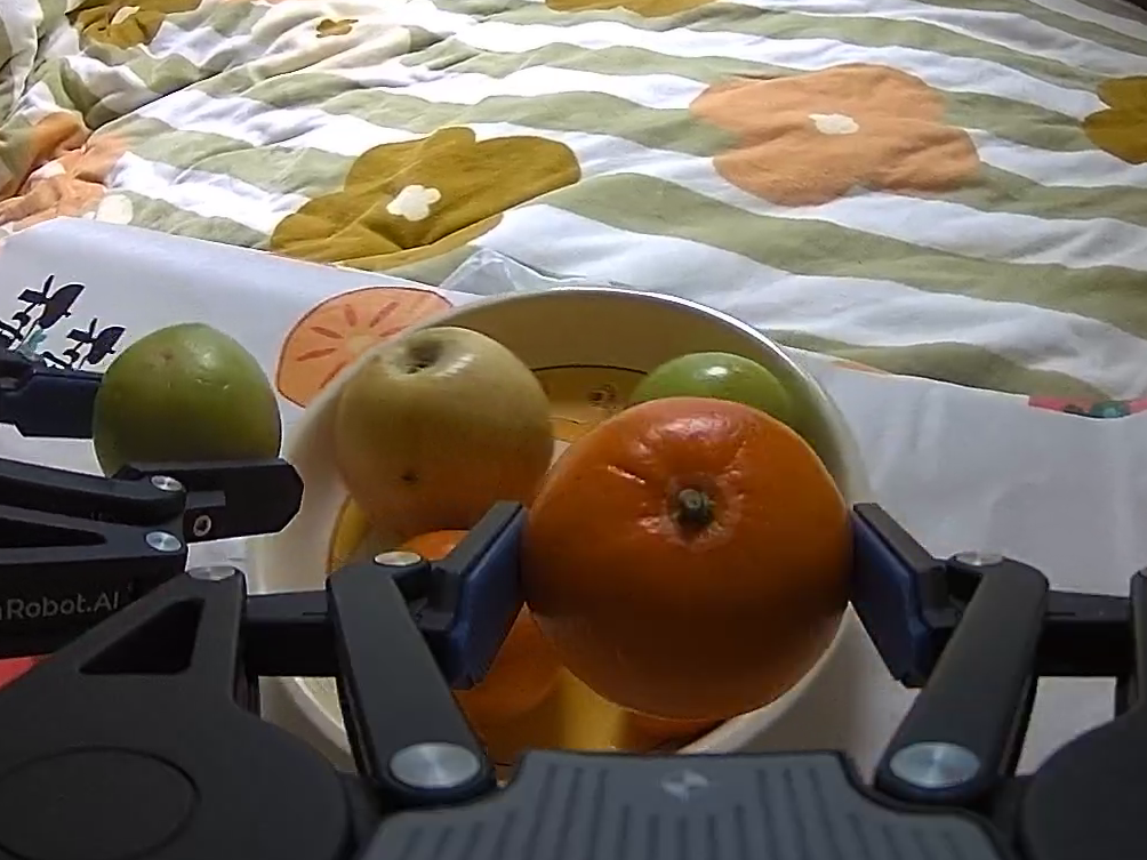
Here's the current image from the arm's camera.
> How wide do my fingers need to spread to hold the small orange at (x=686, y=540)? Don't use digits.
five centimetres
> Camera-to-green fruit at (x=185, y=395) range? Don't use digits.
eighteen centimetres
> Estimate the camera's range to the bowl. Don't use digits.
thirty-three centimetres
